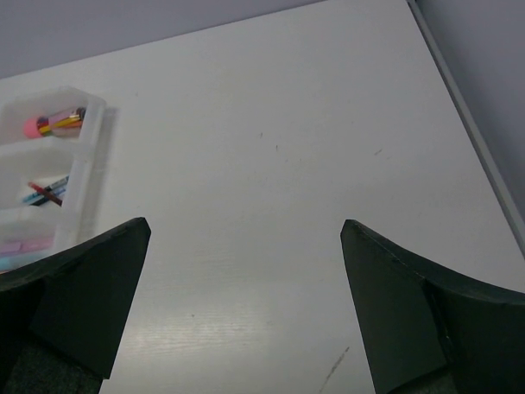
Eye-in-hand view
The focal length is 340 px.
Relative to my fingertips, how far to the side is the small dark scuff at column 333, row 368 (m)? Format: JSON Count right as positive.
Answer: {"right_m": 0.092}
